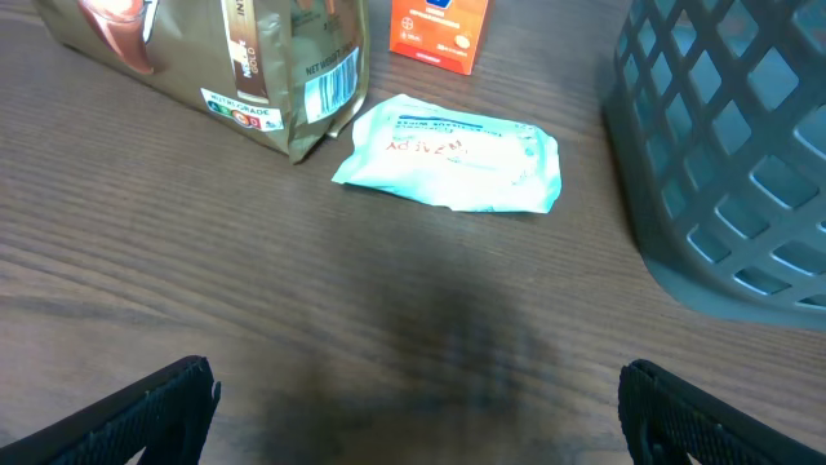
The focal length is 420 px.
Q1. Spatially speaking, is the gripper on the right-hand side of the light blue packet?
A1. no

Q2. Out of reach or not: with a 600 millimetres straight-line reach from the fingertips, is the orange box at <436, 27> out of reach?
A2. no

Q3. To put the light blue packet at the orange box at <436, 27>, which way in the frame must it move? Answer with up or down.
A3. up

